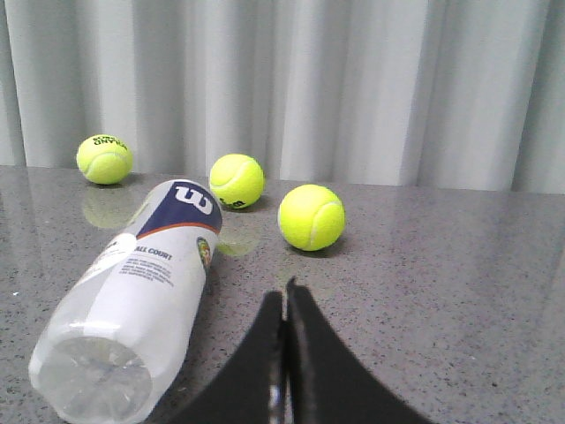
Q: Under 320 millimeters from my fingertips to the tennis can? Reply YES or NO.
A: YES
